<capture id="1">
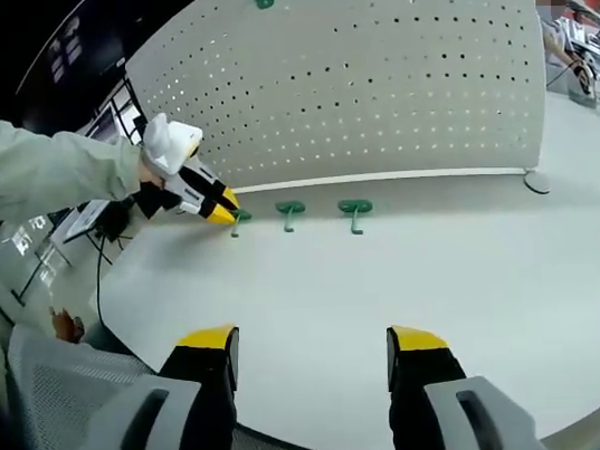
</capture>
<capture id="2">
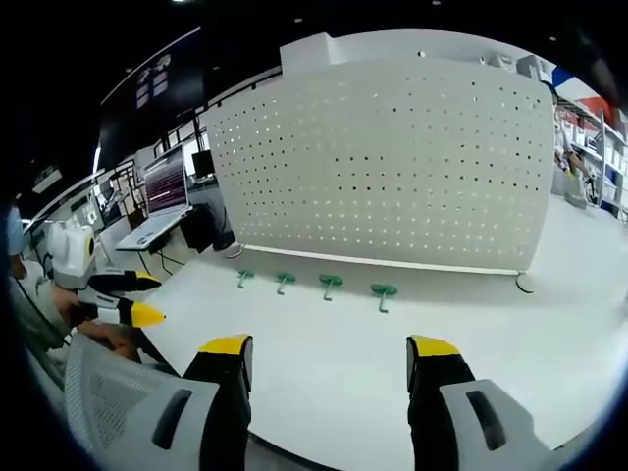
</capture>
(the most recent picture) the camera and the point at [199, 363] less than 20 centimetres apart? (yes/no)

yes

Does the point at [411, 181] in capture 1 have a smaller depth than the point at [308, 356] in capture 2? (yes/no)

no

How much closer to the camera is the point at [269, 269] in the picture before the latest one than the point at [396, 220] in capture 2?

6.5 centimetres

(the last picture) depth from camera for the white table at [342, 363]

23.1 centimetres

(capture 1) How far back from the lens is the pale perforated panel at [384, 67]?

23.4 centimetres

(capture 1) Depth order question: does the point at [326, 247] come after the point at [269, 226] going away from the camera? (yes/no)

no

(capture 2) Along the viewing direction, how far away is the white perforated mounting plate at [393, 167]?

30.0 centimetres

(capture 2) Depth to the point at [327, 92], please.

27.2 centimetres

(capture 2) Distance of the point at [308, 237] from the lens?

43.7 centimetres

